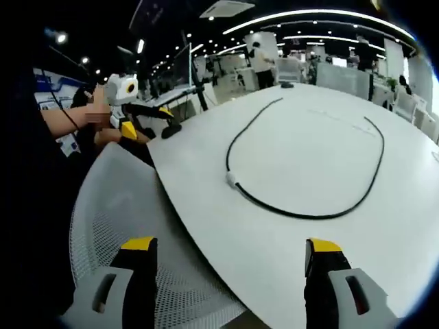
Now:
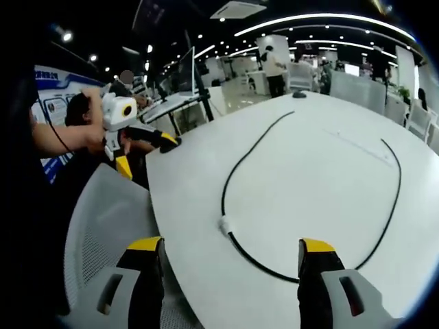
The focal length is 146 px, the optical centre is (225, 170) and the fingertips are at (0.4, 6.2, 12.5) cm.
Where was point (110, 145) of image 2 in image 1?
[116, 115]
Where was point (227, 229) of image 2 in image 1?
[233, 180]
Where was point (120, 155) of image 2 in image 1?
[126, 120]
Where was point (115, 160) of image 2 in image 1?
[121, 125]
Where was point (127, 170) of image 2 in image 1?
[133, 132]
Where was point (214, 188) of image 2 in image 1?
[217, 155]
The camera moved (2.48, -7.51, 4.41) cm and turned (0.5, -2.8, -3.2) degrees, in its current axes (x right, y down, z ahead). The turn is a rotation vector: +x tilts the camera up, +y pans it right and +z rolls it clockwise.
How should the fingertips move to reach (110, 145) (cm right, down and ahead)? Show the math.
In image 1: (116, 115)
Lens distortion: too large to triangulate
Depth by eye: about 21.3 cm
Right of the camera: about -22.2 cm
Down from the camera: about -4.8 cm
From the fingertips = (right, down, depth) - fingertips = (-22.2, -4.8, 21.3) - (0.4, 6.2, 12.5) = (-22.6, -11.0, 8.8) cm
Is that point where the fingertips would close? no
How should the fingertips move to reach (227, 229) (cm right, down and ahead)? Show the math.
In image 1: (233, 180)
Lens distortion: small
With the camera's turn undone = (233, 180) rotated by (-0.5, 2.8, 3.2) degrees = (240, 182)
Disparity in y = 182 - 229 = -47 px
Pixels from centre = 182 - 170 = 12 px
Depth = (focal length * move down - pixels from centre * move ahead) / disparity = (146 * (-7.51) - 12 * 4.41) / (-47) = (-1096.46 - 52.92) / (-47) = -1149.38 / (-47) = 24.5 cm
Right of the camera: about 0.2 cm
Down from the camera: about 10.5 cm
From the fingertips = (right, down, depth) - fingertips = (0.2, 10.5, 24.5) - (0.4, 6.2, 12.5) = (-0.2, 4.3, 12.0) cm
Is that point where the fingertips would close? no
